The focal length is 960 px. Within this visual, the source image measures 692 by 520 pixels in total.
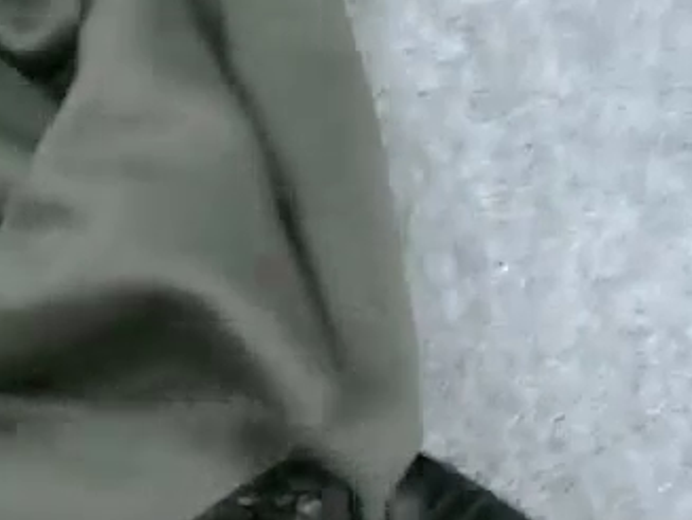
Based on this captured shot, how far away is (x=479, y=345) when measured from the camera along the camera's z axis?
22.7cm

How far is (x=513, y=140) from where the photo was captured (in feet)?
0.753

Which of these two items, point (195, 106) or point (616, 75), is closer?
point (195, 106)

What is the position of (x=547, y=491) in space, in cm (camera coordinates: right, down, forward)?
(5.0, 5.8, 23.4)

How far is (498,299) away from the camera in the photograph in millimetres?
228

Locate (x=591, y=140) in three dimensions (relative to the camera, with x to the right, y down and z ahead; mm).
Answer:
(61, -30, 237)

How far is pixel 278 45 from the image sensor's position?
181 mm

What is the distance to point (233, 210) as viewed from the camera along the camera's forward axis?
17.8 cm

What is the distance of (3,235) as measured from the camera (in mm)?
172

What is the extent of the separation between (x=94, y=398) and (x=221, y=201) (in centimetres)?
4.4

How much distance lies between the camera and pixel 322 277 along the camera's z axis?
18.0 cm

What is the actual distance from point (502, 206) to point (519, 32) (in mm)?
41

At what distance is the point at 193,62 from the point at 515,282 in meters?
0.094

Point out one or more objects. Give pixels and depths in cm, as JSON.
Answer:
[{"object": "olive shirt", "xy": [64, 229], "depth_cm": 17.0}]

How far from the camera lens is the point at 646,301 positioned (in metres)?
0.243

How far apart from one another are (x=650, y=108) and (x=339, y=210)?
103 millimetres

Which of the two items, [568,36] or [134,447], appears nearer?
[134,447]

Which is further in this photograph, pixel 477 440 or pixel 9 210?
pixel 477 440
